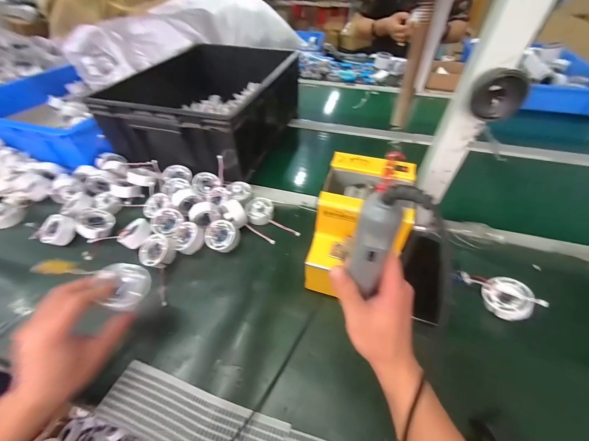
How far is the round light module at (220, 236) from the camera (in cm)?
46.5
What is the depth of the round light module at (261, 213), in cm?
51.2
